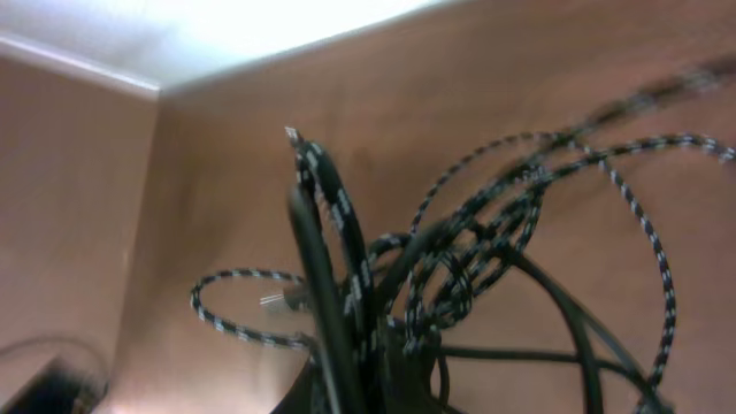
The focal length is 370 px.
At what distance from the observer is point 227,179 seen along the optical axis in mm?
624

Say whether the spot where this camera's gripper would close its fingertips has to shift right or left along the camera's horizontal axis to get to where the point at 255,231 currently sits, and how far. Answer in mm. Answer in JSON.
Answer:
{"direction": "left", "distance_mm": 156}

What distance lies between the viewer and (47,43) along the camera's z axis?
70.4 centimetres

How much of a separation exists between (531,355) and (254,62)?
568 millimetres

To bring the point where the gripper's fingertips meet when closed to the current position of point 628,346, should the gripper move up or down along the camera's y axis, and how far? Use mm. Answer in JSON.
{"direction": "down", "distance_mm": 49}

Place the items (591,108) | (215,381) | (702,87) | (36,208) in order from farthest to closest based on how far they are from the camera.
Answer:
(36,208)
(215,381)
(591,108)
(702,87)

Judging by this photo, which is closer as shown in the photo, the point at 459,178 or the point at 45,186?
the point at 459,178

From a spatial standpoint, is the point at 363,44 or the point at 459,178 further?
the point at 363,44

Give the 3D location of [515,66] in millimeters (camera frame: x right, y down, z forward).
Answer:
(119, -110, 292)

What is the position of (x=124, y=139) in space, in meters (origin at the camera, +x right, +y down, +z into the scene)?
(-0.585, -0.162, 0.904)

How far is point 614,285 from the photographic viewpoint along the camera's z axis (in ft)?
0.750

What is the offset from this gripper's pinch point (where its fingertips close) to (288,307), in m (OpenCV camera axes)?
(-0.094, 0.090, 0.364)

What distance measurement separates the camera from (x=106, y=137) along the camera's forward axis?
877mm

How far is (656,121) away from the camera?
224 mm

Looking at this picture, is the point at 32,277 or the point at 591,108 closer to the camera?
the point at 591,108

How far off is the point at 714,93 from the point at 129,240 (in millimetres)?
1085

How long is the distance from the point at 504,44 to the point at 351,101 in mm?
178

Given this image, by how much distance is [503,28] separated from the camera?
303mm

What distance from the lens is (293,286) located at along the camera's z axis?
1.499ft

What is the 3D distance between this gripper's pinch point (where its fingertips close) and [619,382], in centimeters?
21.0

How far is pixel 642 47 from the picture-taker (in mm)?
234

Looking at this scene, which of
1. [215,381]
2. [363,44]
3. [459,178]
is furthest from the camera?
[215,381]

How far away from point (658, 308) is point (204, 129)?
731 millimetres

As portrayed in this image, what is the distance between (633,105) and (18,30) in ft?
3.057

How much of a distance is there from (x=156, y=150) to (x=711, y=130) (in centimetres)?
100.7

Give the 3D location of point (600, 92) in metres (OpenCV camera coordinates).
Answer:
(0.158, -0.076, 0.247)

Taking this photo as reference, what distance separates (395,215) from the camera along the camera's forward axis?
0.359 meters
